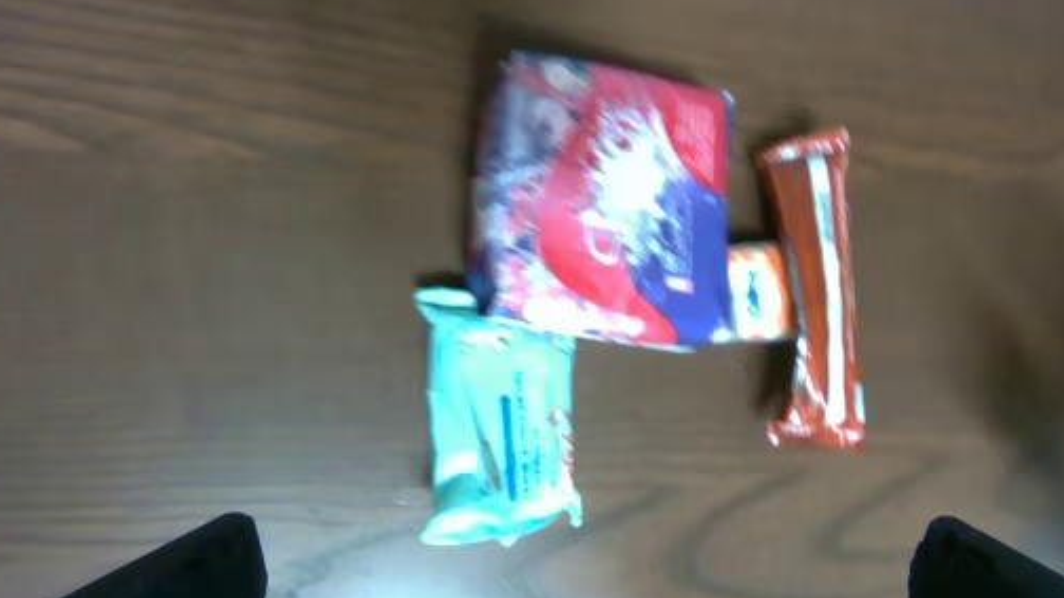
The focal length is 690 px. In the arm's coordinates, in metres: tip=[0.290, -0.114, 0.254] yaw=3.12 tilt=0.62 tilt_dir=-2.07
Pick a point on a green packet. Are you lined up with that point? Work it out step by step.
Green packet: at (501, 366)
Spot straight below the gripper: (415, 423)
Gap right in the picture ≈ 0.036 m
Gap up in the picture ≈ 0.029 m
Picture right, in the arm's axes = (cos(yaw), sin(yaw)) = (cos(3.12), sin(3.12)) = (-1.000, 0.022)
Picture up, in the arm's axes = (-sin(yaw), cos(yaw)) = (-0.022, -1.000)
Move = gap right × picture right + gap up × picture up = 0.036 × (-1.000, 0.022) + 0.029 × (-0.022, -1.000) = (-0.037, -0.028) m
Goal = tip + move = (0.290, -0.114) + (-0.037, -0.028) = (0.253, -0.142) m
Distance to move = √((-0.037)² + (-0.028)²) = 0.046 m
Lined up (within 0.02 m)? 0.046 ≥ 0.02, so no
